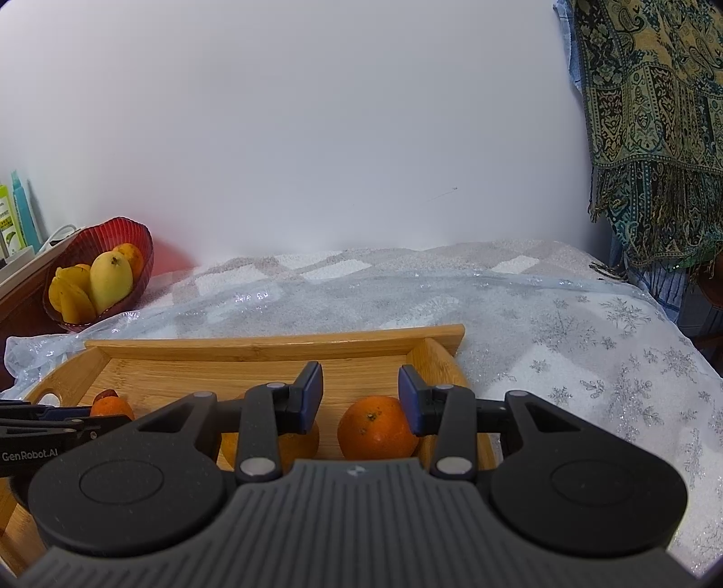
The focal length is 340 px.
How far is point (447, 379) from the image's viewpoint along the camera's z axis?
183mm

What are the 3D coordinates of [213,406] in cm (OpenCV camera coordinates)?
(-4.1, 3.3, 8.5)

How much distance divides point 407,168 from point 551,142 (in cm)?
24.1

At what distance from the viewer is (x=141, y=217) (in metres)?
0.532

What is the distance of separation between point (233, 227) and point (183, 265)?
141 mm

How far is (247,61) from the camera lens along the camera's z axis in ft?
1.318

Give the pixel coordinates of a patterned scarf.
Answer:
(655, 112)

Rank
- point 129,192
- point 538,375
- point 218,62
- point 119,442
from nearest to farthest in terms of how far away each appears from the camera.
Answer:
point 119,442, point 538,375, point 218,62, point 129,192

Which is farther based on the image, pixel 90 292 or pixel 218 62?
pixel 218 62

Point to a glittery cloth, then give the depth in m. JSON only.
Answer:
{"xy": [565, 338], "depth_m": 0.247}

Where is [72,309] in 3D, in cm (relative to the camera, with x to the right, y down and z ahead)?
(-40.1, 2.8, 34.3)

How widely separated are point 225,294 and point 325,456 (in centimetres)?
29.0

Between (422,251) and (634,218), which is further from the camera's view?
(422,251)

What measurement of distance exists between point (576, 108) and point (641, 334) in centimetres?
38.2

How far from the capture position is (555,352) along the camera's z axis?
0.234 metres

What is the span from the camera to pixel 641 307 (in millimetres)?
266

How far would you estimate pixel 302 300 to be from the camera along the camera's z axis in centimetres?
36.7

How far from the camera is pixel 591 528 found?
0.033 m

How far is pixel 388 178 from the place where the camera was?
0.488 metres
